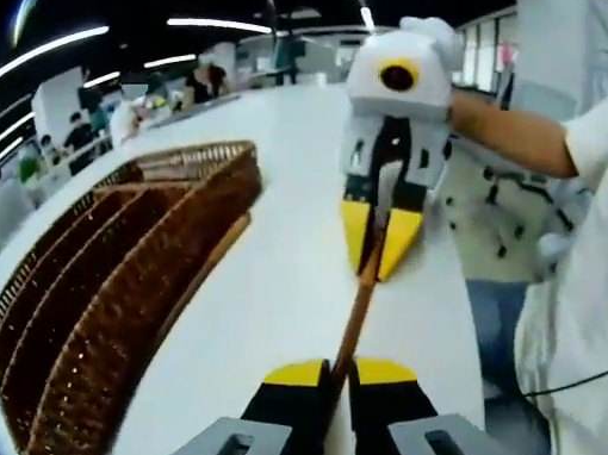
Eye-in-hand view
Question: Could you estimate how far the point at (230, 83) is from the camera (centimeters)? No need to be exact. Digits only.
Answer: 184

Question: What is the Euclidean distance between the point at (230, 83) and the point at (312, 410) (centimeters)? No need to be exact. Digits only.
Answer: 228

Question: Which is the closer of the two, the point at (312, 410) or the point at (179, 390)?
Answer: point at (312, 410)

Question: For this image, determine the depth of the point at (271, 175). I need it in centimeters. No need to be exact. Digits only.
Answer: 31

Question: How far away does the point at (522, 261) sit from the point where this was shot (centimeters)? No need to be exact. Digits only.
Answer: 101

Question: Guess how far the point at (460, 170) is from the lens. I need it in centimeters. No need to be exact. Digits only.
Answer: 191

